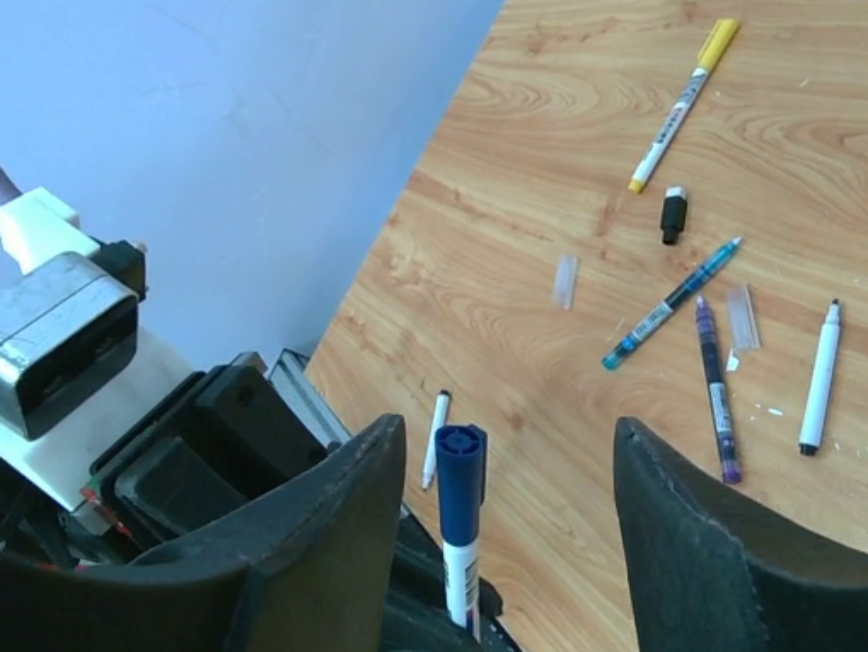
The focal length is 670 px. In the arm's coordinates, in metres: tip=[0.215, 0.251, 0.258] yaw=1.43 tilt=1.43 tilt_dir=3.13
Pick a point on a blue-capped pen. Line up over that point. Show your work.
Blue-capped pen: at (459, 444)
Where the gripper would land: (845, 579)
Gap right in the image: about -0.011 m
Gap up in the image: about 0.000 m
Image right, in the arm's axes = (cos(yaw), sin(yaw)) = (cos(1.43), sin(1.43)) = (0.140, 0.990)
Image up, in the arm's axes = (-sin(yaw), cos(yaw)) = (-0.990, 0.140)
Move = gap right * image right + gap up * image up = -0.011 * (0.140, 0.990) + 0.000 * (-0.990, 0.140) = (-0.002, -0.011) m
New position = tip + move = (0.215, 0.251) + (-0.002, -0.011) = (0.213, 0.240) m
Length of the move = sqrt((-0.002)^2 + (-0.011)^2) = 0.011 m
Lined up before the move (within 0.02 m)? 0.011 < 0.02, so yes
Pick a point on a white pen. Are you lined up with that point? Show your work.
White pen: at (831, 330)
Where the gripper would land: (845, 579)
Gap right in the image: about 0.025 m (measured parallel to the ground, though from here the point appears left of the landing spot)
Gap up in the image: about 0.123 m
Image right, in the arm's axes = (cos(yaw), sin(yaw)) = (cos(1.43), sin(1.43)) = (0.140, 0.990)
Image up, in the arm's axes = (-sin(yaw), cos(yaw)) = (-0.990, 0.140)
Move = gap right * image right + gap up * image up = 0.025 * (0.140, 0.990) + 0.123 * (-0.990, 0.140) = (-0.118, 0.042) m
New position = tip + move = (0.215, 0.251) + (-0.118, 0.042) = (0.097, 0.293) m
Length of the move = sqrt((-0.118)^2 + 0.042^2) = 0.125 m
Lined up (within 0.02 m)? 0.125 >= 0.02, so no
